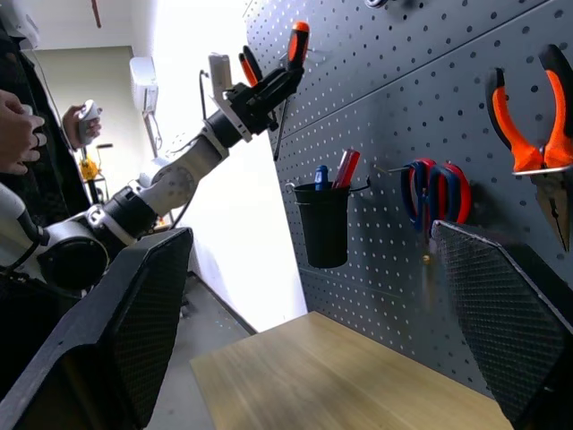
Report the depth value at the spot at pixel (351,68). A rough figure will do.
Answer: approximately 48cm
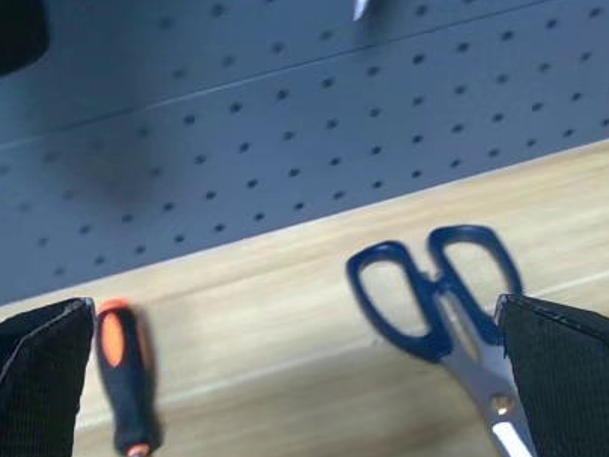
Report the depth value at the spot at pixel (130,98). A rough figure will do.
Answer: approximately 29cm
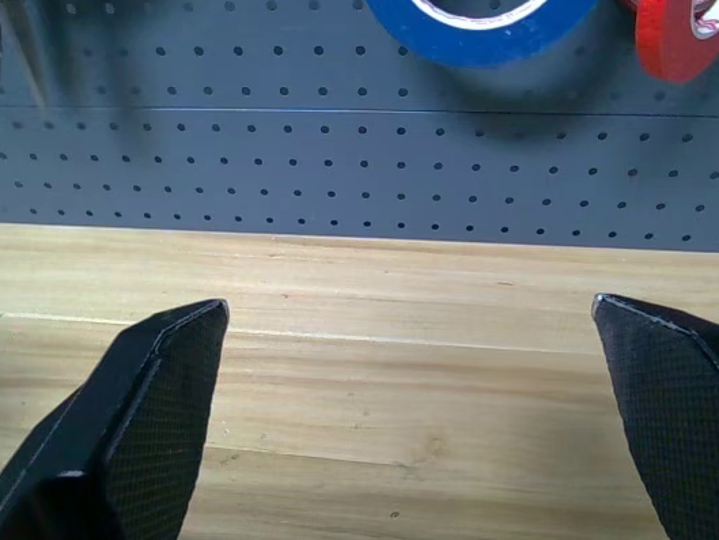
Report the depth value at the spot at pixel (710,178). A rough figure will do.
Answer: approximately 34cm
